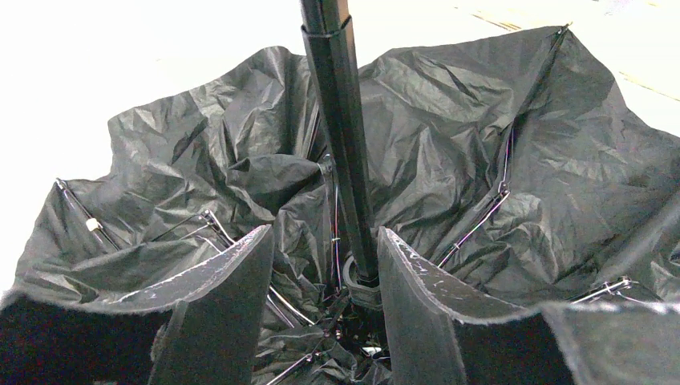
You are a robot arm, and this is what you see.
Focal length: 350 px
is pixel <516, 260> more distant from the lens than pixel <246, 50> Nope
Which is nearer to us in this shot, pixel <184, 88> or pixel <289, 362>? Pixel <289, 362>
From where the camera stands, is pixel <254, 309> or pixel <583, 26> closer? Pixel <254, 309>
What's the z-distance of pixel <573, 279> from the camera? 30.2 cm
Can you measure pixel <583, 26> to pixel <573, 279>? 32.7 cm
